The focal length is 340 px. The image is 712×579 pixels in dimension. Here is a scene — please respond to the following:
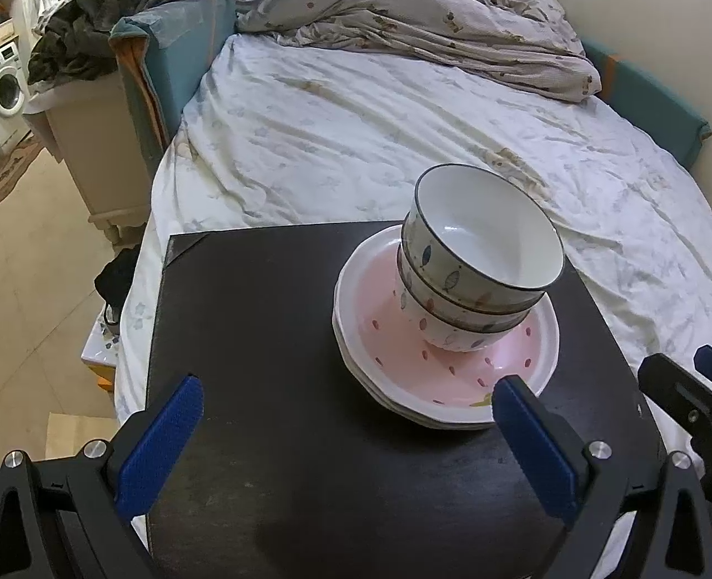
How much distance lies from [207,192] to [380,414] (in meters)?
0.33

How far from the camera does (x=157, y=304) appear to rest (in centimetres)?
28.8

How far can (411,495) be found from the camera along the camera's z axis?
0.22 m

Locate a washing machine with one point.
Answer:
[5,85]

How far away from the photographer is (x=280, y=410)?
24.8cm

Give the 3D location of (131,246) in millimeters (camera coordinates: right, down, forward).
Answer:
(-706, -129, 903)

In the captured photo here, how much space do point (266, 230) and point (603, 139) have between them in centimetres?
86.9

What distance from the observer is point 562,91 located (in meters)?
0.77

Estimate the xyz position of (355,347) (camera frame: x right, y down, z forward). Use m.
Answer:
(0.000, 0.041, 0.240)

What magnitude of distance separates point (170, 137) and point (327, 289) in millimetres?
385

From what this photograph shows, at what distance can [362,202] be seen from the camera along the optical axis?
40.7 cm

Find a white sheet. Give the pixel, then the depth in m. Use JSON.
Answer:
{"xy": [400, 132], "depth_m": 0.515}

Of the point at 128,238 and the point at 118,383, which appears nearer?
the point at 118,383

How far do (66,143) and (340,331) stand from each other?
0.86 m

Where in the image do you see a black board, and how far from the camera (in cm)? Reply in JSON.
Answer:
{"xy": [261, 354], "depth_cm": 27.4}

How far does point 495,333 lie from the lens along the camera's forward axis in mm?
214

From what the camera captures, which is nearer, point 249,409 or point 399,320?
point 249,409

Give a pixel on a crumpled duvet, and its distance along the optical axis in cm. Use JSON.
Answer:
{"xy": [428, 27], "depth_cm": 80.7}

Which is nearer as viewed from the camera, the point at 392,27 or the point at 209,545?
the point at 209,545

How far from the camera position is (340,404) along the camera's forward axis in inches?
10.10

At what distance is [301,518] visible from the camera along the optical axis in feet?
0.66
